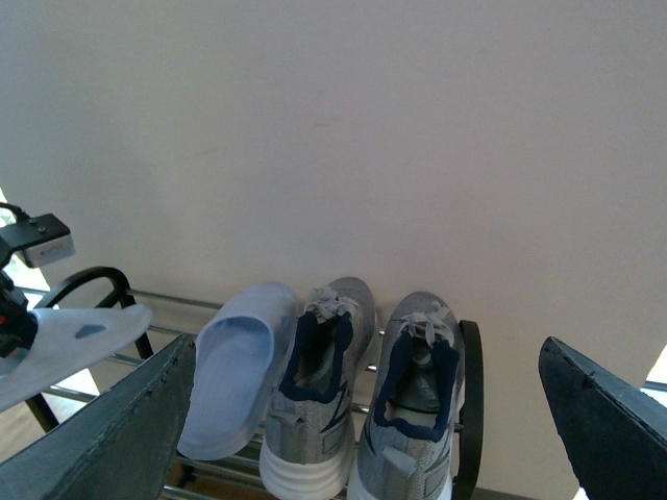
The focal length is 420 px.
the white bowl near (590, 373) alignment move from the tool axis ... not in this picture
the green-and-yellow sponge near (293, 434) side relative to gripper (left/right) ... not in view
